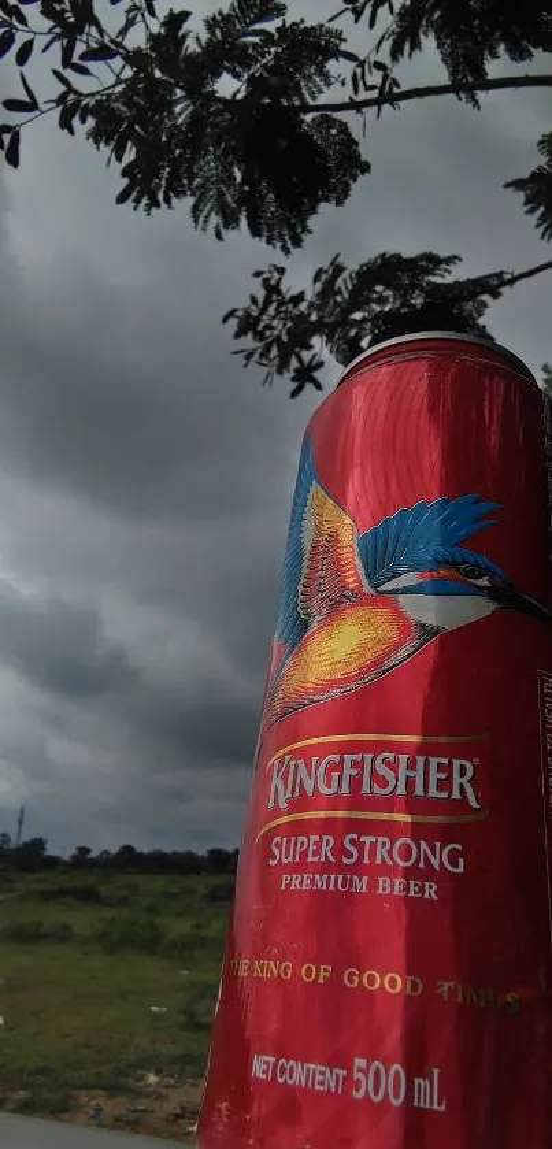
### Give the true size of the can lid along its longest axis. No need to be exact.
My estimate is 5 centimeters.

